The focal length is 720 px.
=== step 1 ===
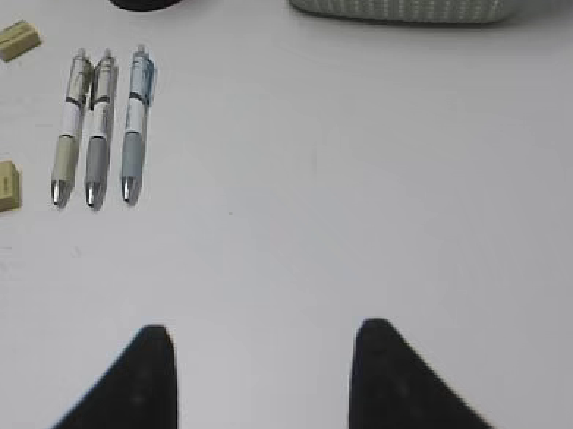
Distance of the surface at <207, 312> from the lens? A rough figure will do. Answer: 380 millimetres
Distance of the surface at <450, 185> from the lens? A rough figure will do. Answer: 420 millimetres
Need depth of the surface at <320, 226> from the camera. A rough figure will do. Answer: 409 millimetres
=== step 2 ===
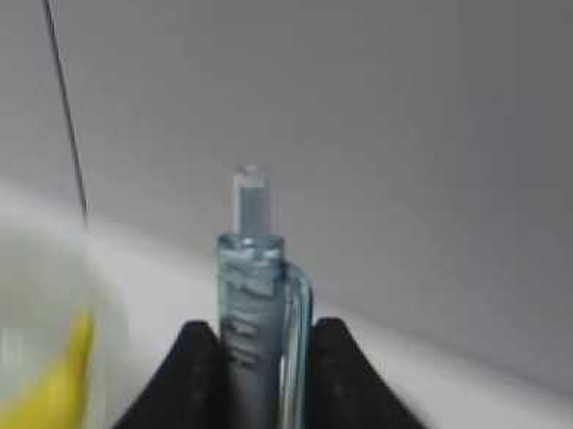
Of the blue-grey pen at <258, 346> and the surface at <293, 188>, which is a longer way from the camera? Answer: the surface at <293, 188>
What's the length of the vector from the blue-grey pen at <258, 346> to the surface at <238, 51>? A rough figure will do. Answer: 311 millimetres
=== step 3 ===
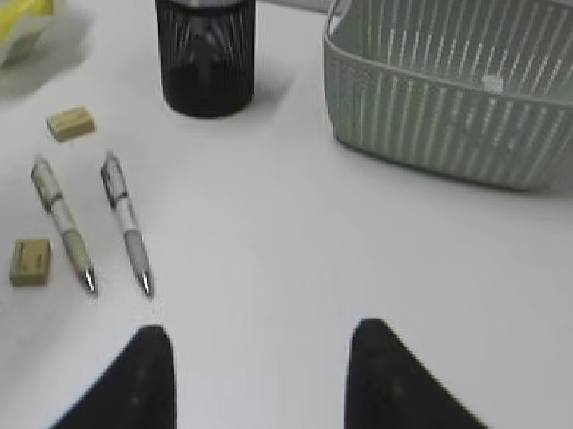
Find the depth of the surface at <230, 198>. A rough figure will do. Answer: 509 millimetres
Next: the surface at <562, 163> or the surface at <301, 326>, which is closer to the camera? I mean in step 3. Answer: the surface at <301, 326>
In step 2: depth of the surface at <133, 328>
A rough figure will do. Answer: 466 millimetres
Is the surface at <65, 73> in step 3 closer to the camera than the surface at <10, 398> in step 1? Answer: no
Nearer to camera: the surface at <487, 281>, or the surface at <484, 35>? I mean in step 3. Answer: the surface at <487, 281>
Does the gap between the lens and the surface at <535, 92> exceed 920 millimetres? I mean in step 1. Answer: no
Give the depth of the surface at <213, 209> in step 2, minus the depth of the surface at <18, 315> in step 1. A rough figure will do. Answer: 89 millimetres
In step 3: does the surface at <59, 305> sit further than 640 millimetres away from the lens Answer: no
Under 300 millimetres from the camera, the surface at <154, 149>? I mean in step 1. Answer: no
